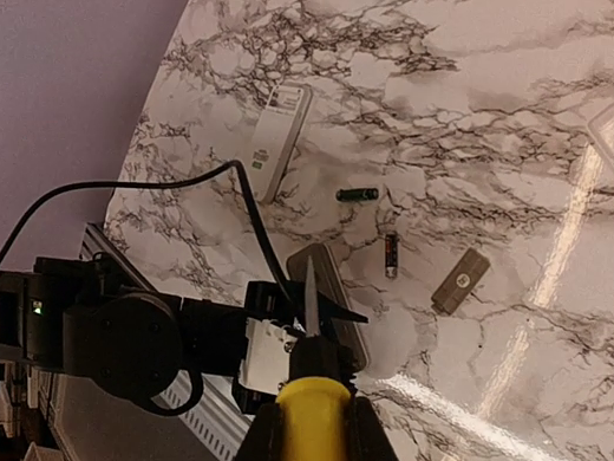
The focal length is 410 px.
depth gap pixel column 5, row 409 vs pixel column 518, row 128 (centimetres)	71.5
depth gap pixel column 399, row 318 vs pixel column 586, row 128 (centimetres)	8.2
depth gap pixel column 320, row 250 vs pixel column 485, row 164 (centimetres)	8.8
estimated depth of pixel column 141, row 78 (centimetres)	72.2
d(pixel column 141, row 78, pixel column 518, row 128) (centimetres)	69.0
